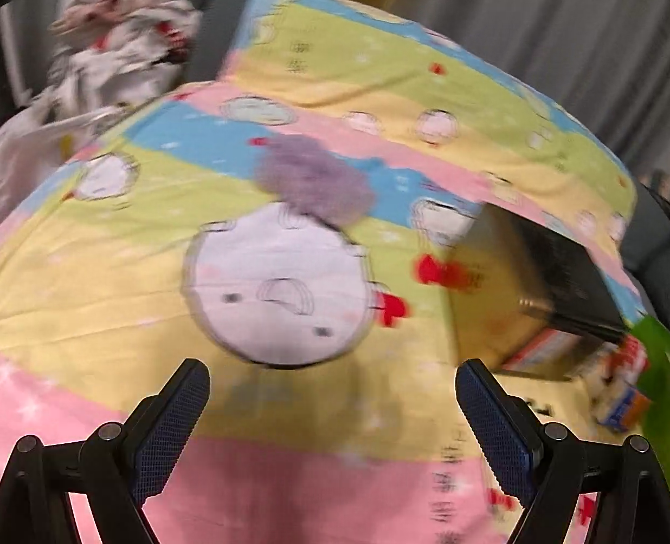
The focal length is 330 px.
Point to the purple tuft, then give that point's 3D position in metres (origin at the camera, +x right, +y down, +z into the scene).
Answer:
[313, 177], at (-0.019, -0.083, 0.285)

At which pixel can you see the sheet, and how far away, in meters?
(65, 309), 0.162 meters

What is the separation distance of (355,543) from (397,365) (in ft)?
0.43

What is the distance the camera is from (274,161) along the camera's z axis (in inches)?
11.38

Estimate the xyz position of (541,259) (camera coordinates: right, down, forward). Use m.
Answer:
(0.163, -0.010, 0.227)

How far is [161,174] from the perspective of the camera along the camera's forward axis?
0.27 meters

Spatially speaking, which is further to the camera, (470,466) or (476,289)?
(476,289)

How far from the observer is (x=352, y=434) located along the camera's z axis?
0.620 ft

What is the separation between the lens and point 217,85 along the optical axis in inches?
17.12

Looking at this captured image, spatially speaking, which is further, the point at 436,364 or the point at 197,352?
the point at 436,364

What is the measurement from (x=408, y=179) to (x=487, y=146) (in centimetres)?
25.9

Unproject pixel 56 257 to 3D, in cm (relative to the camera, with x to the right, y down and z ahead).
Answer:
(-20.0, -1.0, 17.9)

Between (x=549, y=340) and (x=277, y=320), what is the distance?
0.20 metres

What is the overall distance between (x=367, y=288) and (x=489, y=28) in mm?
976

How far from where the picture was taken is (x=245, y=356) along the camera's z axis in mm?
201

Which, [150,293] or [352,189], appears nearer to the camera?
[150,293]

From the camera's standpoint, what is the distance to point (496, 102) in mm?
518

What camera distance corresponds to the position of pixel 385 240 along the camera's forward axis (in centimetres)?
32.8

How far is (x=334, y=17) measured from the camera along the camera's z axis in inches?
17.50
